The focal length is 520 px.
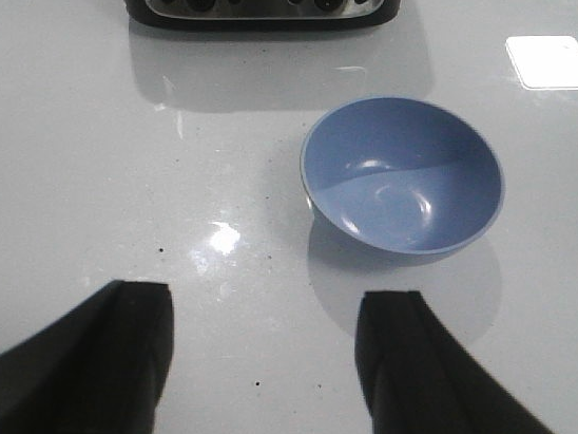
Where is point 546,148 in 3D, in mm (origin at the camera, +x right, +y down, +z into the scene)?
(213, -57, 437)

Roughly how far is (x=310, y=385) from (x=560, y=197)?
245 millimetres

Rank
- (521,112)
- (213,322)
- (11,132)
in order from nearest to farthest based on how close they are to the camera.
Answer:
(213,322) → (11,132) → (521,112)

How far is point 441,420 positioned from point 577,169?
0.410m

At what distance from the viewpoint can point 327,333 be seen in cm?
34.1

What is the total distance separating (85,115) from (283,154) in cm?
17.4

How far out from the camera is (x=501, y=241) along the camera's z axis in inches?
15.19

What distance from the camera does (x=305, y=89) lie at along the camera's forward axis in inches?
18.38

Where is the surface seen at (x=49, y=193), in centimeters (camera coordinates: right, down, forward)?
(-18.3, -1.8, 39.2)

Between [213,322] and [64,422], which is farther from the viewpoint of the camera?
[213,322]

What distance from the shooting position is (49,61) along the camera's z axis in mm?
474

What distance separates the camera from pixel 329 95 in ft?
1.522

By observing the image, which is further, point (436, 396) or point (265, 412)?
point (265, 412)

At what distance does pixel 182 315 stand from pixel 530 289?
0.776ft

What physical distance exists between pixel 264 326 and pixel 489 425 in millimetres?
271

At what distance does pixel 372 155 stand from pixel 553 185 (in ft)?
0.471

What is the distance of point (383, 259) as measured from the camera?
33.3cm

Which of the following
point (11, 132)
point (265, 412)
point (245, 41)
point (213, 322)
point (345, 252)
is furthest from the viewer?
point (245, 41)

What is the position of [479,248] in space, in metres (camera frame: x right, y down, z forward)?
(0.138, 0.023, 0.382)

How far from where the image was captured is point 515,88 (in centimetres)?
47.6

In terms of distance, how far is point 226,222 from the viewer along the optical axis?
38.4cm

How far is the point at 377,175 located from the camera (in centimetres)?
40.8

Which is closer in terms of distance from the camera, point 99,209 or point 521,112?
point 99,209
